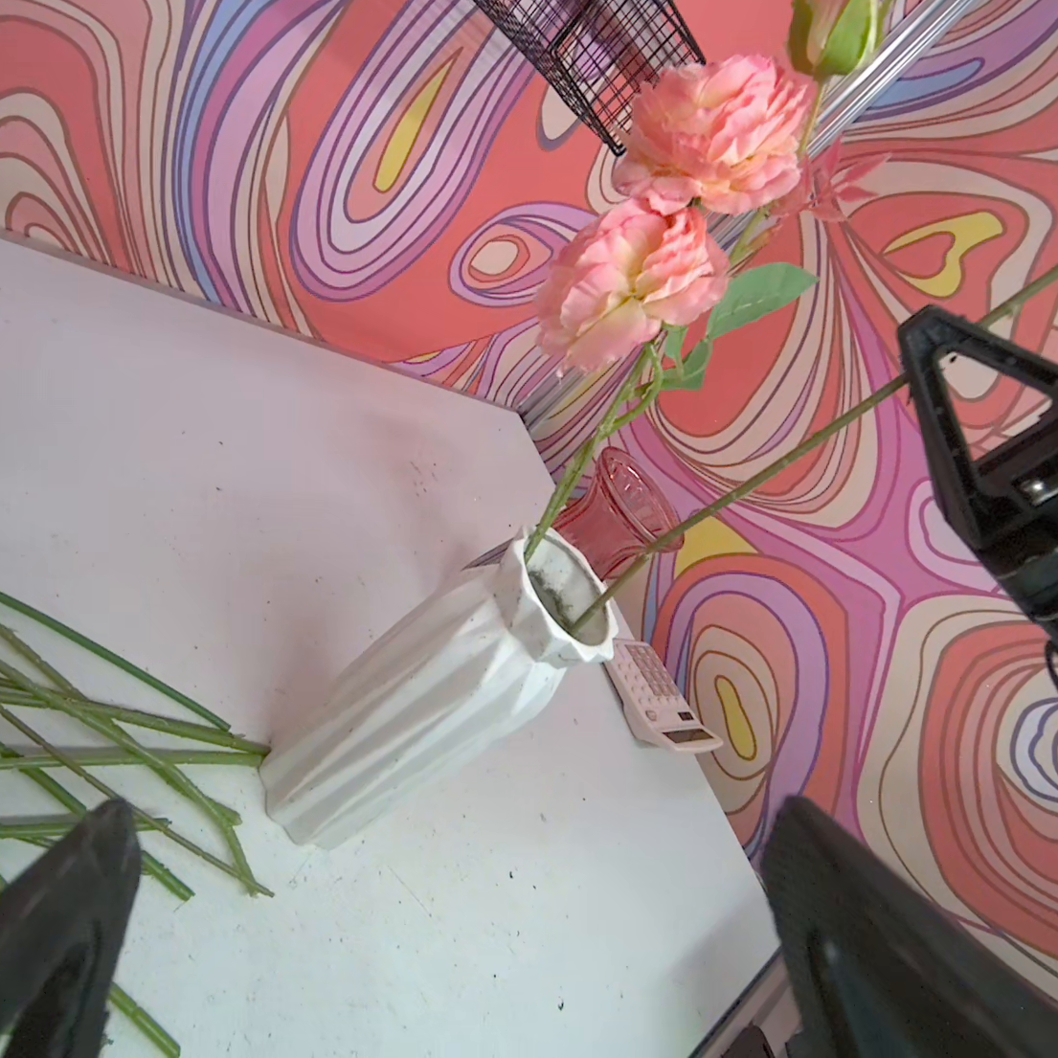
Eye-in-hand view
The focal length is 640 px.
[request] If the robot picked up the white vase, would it need to carry it left or right to reach the calculator?
[reply] right
[request] Does moving the calculator to where the white vase is mean moving it farther from the camera or closer to the camera?
[reply] closer
